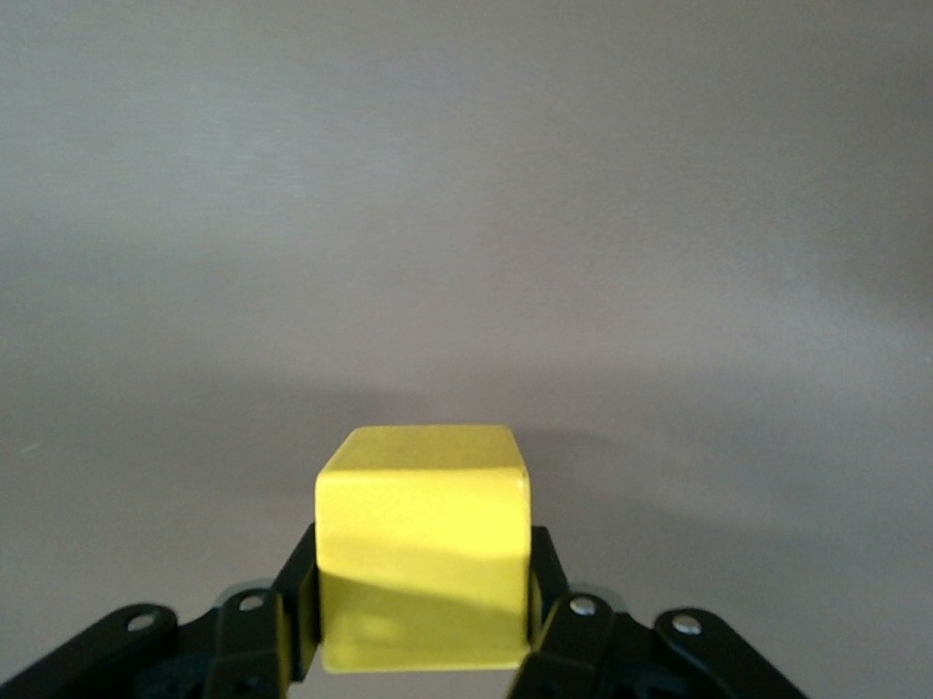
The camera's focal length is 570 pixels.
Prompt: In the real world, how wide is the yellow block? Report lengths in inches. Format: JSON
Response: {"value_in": 1.9}

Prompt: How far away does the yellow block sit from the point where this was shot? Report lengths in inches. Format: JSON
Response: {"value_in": 5.1}

